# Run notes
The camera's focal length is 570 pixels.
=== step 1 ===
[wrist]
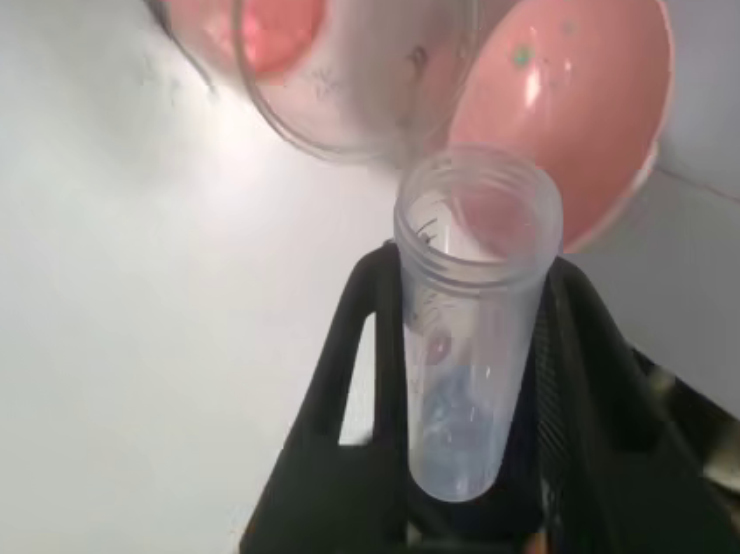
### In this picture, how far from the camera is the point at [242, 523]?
41.7 cm

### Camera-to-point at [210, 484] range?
38.0 cm

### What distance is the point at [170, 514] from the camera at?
37.6 cm

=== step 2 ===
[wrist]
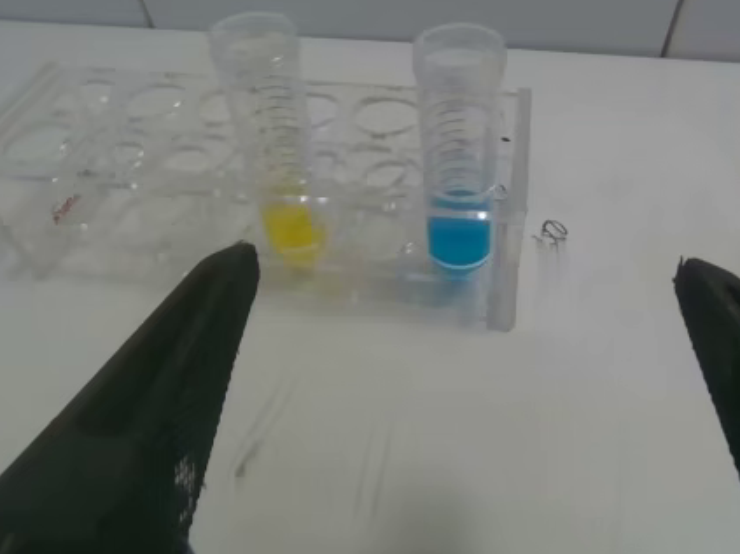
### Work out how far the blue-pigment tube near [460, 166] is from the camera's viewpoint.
21.4 cm

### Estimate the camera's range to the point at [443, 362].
24.7 cm

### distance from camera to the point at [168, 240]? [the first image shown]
28.2 cm

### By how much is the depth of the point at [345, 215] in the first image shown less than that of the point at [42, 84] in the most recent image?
10.2 cm

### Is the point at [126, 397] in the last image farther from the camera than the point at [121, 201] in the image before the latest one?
Nope

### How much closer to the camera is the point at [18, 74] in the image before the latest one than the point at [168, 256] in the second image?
7.9 cm

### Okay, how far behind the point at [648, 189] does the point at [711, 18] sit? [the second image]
6.3 cm

